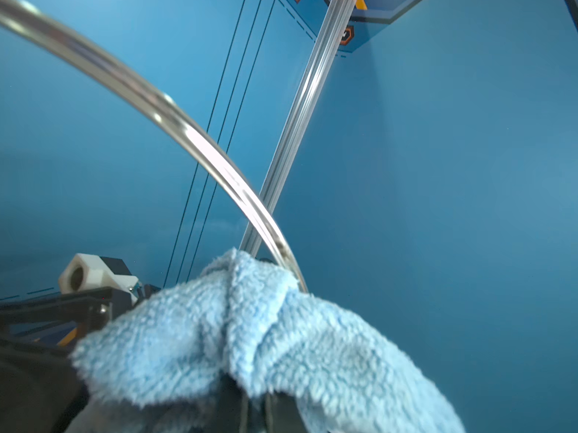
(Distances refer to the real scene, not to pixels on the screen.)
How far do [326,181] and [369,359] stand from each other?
0.622 m

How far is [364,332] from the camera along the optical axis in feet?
0.261

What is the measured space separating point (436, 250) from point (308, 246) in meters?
0.295

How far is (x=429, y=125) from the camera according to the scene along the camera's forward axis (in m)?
0.562

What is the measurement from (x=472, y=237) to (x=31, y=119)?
0.746 metres

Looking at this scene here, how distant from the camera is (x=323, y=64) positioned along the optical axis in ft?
2.137

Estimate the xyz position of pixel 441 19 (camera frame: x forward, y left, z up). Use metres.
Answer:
(0.544, -0.306, 0.376)

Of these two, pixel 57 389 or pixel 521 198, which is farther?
pixel 521 198

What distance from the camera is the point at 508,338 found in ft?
1.697

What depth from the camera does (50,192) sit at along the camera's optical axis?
321mm

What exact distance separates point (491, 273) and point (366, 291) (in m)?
0.236

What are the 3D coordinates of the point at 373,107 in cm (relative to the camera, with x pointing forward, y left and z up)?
(61.4, -19.5, 24.3)

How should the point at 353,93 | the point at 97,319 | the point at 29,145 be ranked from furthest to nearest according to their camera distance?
the point at 353,93, the point at 29,145, the point at 97,319

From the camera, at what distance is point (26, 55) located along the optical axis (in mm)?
247

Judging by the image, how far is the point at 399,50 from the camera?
1.914ft

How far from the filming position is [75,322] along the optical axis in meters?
0.141

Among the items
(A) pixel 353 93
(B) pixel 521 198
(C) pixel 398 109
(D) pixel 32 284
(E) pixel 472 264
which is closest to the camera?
(D) pixel 32 284

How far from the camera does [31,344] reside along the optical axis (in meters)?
0.103

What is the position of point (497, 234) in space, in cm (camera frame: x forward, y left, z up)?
(51.9, -38.2, -3.1)

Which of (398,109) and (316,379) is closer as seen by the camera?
(316,379)

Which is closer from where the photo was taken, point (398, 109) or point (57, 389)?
point (57, 389)

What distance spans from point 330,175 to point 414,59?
0.287m

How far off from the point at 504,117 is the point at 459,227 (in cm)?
20.2
